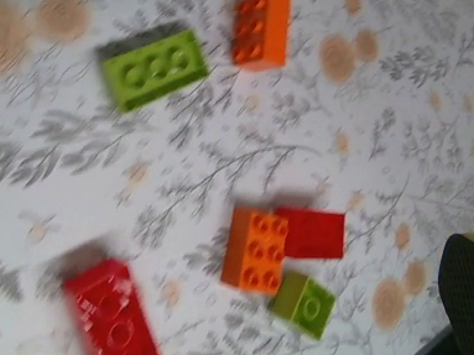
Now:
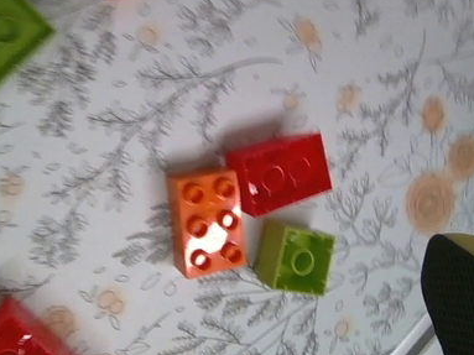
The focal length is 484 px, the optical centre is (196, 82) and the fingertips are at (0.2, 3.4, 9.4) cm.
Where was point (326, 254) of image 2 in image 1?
[327, 309]
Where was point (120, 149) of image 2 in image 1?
[212, 176]
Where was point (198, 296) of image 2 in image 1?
[227, 314]
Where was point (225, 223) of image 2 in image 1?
[273, 255]
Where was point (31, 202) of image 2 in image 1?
[145, 191]
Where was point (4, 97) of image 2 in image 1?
[157, 106]
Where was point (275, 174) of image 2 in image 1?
[310, 232]
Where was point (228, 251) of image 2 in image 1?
[270, 278]
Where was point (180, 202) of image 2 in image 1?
[249, 228]
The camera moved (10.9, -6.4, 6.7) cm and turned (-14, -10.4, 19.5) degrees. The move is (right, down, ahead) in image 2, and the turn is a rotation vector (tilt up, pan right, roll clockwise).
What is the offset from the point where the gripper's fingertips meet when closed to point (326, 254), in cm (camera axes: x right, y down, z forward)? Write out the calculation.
Same point in image 1: (327, 309)
Lens distortion: small
Without the rotation = (327, 309) rotated by (14, 10.4, -19.5) degrees = (464, 121)
Shift in x = 464 − 326 = 138 px
Pixels from centre = 464 − 196 = 268 px
Depth = (focal length × move right − pixels from centre × move ahead) ÷ shift = (484 × 10.9 − 268 × 6.7) ÷ 138 = (5275.6 − 1795.6) ÷ 138 = 3480 ÷ 138 = 25.2 cm
Right of the camera = (x − centre x) × depth ÷ focal length = (326 − 196) × 25.2 ÷ 484 = 6.8 cm
Down from the camera = (y − centre y) × depth ÷ focal length = (254 − 82) × 25.2 ÷ 484 = 9.0 cm
From the fingertips = (right, down, depth) − fingertips = (6.8, 9.0, 25.2) − (0.2, 3.4, 9.4) = (6.6, 5.6, 15.8) cm
Between the fingers? no
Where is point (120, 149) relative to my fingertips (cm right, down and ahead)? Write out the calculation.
Same point in image 1: (212, 176)
Lens distortion: small
Without the rotation = (212, 176) rotated by (14, 10.4, -19.5) degrees = (310, 33)
Shift in x = 310 − 120 = 190 px
Pixels from centre = 310 − 196 = 114 px
Depth = (focal length × move right − pixels from centre × move ahead) ÷ shift = (484 × 10.9 − 114 × 6.7) ÷ 190 = (5275.6 − 763.8) ÷ 190 = 4511.8 ÷ 190 = 23.7 cm
Right of the camera = (x − centre x) × depth ÷ focal length = (120 − 196) × 23.7 ÷ 484 = -3.7 cm
Down from the camera = (y − centre y) × depth ÷ focal length = (149 − 82) × 23.7 ÷ 484 = 3.3 cm
From the fingertips = (right, down, depth) − fingertips = (-3.7, 3.3, 23.7) − (0.2, 3.4, 9.4) = (-3.9, -0.1, 14.3) cm
Between the fingers? no
